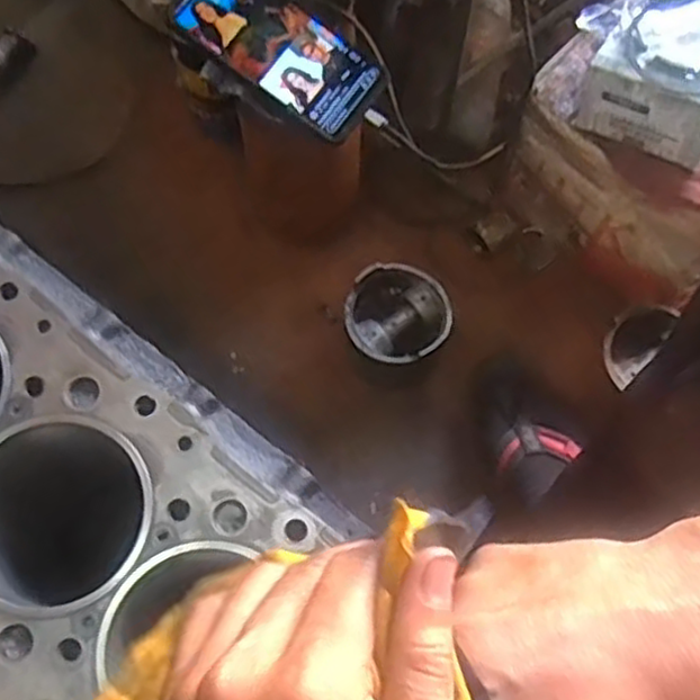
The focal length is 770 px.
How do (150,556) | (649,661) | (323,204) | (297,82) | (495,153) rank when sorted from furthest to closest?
(495,153)
(323,204)
(297,82)
(150,556)
(649,661)

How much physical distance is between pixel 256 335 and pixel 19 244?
0.327 m

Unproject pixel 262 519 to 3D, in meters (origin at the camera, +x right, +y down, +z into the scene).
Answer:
(-0.045, 0.088, 0.398)

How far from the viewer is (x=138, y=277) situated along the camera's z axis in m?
0.774

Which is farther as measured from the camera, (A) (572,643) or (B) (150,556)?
(B) (150,556)

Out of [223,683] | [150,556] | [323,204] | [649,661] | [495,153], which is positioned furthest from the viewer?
[495,153]

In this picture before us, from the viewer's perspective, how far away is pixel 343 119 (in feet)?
1.998

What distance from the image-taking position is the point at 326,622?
203 mm

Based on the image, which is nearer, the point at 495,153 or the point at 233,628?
the point at 233,628

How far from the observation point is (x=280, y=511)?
0.399 m

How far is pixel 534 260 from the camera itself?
792 millimetres

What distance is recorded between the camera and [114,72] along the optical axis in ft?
2.797

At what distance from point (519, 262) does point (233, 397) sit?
0.320m

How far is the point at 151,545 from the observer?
39.1cm

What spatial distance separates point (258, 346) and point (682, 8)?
459 mm

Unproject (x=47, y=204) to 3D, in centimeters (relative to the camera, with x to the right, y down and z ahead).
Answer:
(-31.5, -15.2, 81.4)

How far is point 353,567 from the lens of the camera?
217mm

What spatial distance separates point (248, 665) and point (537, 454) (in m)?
0.491

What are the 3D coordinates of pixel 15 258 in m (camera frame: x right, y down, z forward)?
(-0.194, -0.053, 0.452)

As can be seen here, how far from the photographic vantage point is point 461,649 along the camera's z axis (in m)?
0.227

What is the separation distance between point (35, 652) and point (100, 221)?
524 millimetres

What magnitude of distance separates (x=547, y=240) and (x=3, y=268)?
0.532m

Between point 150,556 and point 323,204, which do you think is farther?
point 323,204
